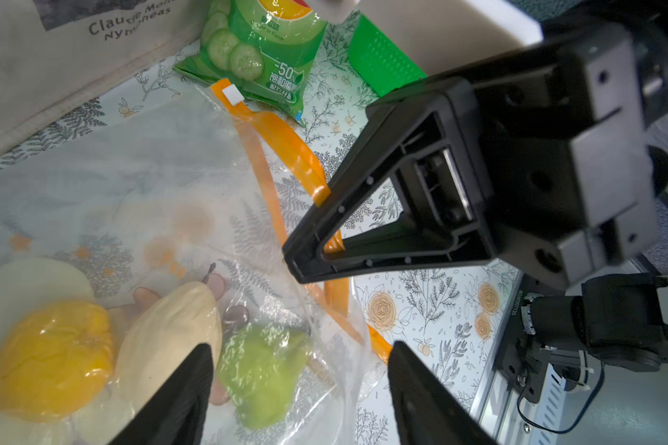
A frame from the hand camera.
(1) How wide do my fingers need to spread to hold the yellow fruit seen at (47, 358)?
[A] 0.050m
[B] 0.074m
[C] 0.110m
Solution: B
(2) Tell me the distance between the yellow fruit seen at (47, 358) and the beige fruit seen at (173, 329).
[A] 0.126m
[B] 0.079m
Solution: B
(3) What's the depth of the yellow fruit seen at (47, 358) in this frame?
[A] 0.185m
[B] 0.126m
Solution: A
